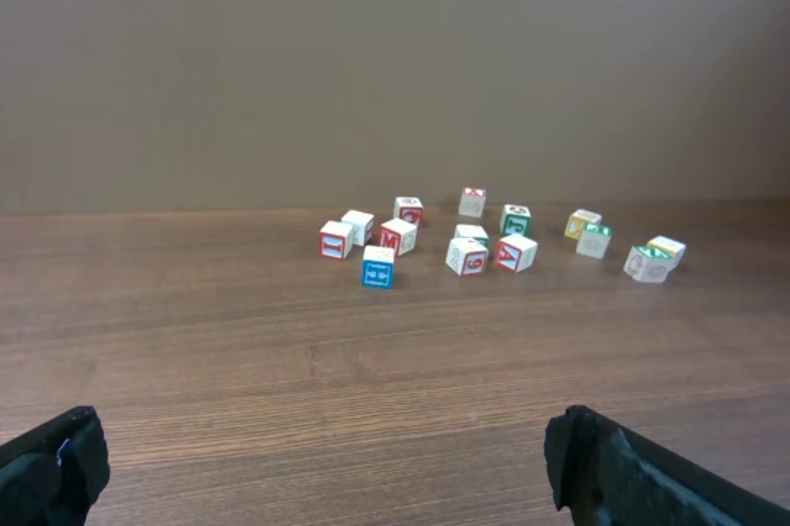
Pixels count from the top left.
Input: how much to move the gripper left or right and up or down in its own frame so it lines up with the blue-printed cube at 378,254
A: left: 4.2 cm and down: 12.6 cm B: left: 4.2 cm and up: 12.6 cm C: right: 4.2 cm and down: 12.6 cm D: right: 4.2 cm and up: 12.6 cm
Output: C
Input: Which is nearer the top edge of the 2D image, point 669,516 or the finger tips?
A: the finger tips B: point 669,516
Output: A
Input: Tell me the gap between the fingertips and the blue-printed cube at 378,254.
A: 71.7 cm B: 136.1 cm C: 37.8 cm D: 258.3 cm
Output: C
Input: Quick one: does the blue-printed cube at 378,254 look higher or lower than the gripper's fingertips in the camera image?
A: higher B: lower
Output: A
